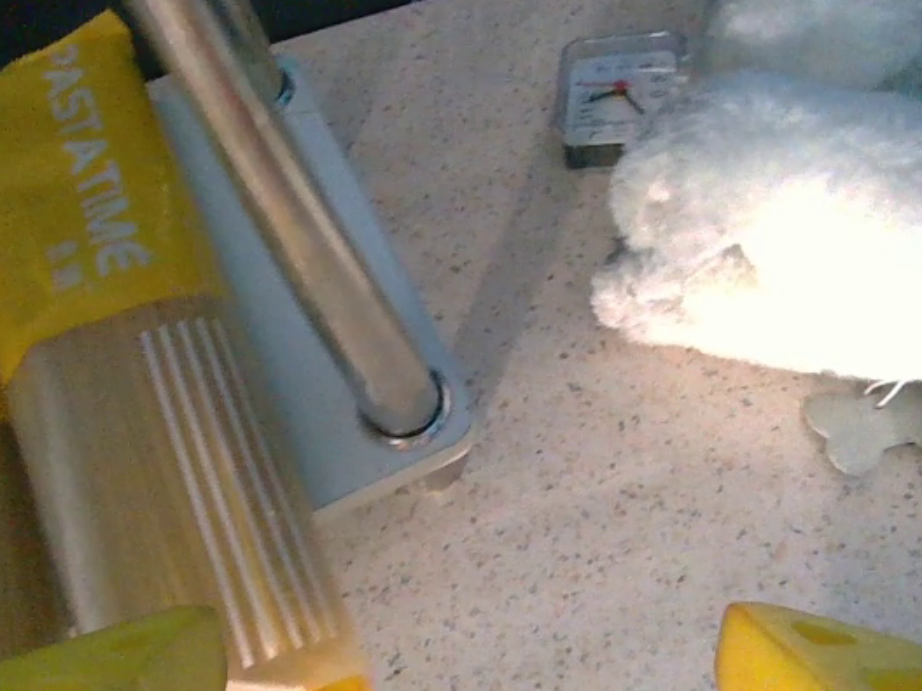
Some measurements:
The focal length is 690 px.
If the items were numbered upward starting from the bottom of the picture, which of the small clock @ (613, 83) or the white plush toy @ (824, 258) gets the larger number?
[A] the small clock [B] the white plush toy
A
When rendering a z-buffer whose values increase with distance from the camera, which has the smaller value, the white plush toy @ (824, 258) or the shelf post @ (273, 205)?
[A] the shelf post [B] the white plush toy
A
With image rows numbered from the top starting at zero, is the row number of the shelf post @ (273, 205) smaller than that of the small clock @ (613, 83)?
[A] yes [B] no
B
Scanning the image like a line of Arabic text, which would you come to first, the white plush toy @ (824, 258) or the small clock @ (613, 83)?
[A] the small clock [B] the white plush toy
B
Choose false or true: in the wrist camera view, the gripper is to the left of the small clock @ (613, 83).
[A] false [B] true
B
